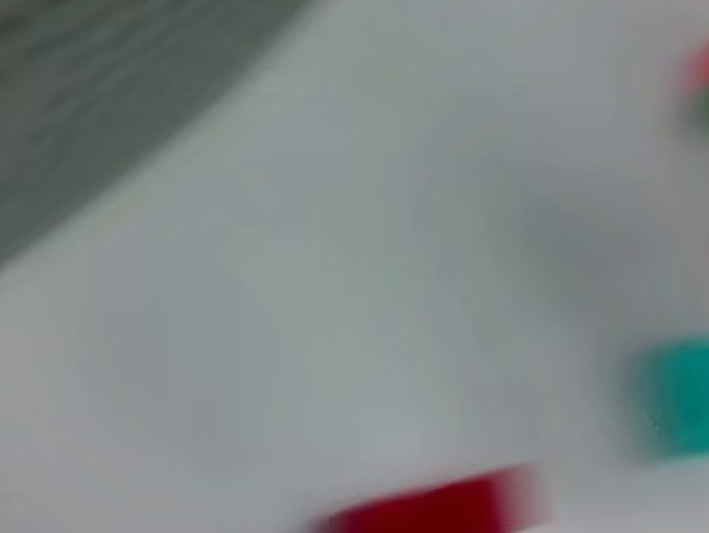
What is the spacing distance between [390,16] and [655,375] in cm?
14.9

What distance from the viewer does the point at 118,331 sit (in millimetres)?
290

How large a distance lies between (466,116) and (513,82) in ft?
0.099

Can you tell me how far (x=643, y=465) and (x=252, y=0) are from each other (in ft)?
0.729

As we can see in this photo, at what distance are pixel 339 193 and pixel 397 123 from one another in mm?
38

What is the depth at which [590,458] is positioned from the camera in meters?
0.367

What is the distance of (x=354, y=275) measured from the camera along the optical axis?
1.116 ft

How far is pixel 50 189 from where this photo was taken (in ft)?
0.779

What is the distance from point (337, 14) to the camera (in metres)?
0.374

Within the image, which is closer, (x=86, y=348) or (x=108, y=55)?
(x=108, y=55)

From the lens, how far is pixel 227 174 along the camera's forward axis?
327 mm

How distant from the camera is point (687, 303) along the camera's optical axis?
0.420 m

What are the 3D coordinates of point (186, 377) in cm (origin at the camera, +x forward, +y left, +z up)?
(29.6, 4.4, -2.9)

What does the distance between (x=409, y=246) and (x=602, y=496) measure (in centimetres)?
9.7

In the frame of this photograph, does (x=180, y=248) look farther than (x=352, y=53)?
No

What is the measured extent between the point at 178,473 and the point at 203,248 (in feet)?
0.209

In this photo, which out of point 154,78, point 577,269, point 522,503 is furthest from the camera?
point 577,269

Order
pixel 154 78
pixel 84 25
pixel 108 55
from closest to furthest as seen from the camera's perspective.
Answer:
pixel 84 25 < pixel 108 55 < pixel 154 78

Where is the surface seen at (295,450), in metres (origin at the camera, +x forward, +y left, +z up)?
(0.307, 0.016, -0.049)

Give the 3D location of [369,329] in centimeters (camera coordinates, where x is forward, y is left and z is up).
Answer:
(33.6, -0.4, -1.8)

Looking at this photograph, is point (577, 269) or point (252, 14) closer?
point (252, 14)

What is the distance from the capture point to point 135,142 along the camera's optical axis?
267mm

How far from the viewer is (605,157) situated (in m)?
0.423
